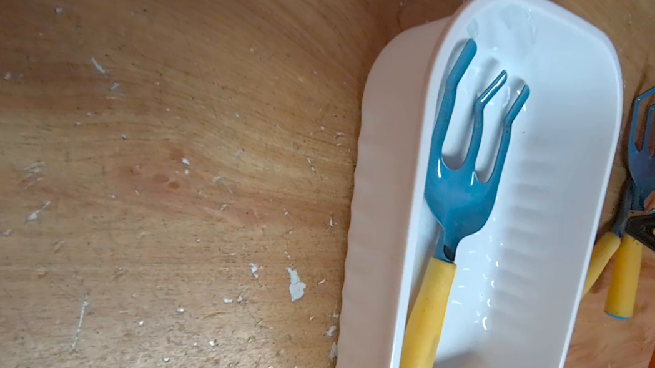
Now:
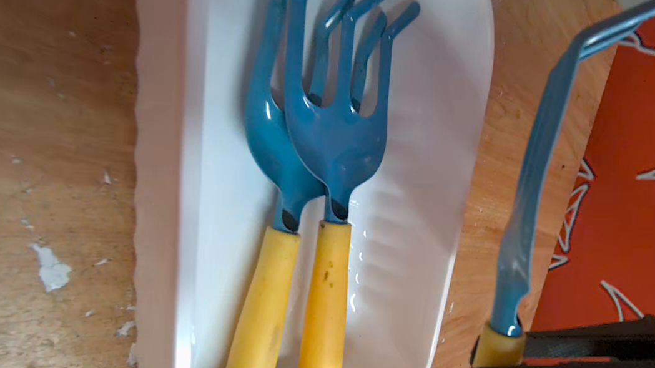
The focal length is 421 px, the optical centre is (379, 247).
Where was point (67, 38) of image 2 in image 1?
[319, 131]
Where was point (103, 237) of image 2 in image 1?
[324, 263]
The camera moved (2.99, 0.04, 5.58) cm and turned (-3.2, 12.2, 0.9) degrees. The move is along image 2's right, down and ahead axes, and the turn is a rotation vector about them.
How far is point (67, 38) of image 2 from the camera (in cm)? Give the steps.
Match in image 1: (319, 131)
Lens distortion: small, but non-square pixels can throw off triangulation
Depth by eye ≈ 13.9 cm
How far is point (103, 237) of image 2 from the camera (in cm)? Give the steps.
Match in image 1: (324, 263)
Lens distortion: small
Without the rotation = (324, 263) rotated by (3.2, -12.2, -0.9) degrees = (229, 241)
Shift in x = 229 - 103 = 126 px
Pixels from centre = 229 - 379 = -150 px
Depth = (focal length · move right - pixels from centre · move ahead) / shift = (421 · 2.99 - (-150) · 5.58) / 126 = (1258.79 - (-837)) / 126 = 2095.79 / 126 = 16.6 cm
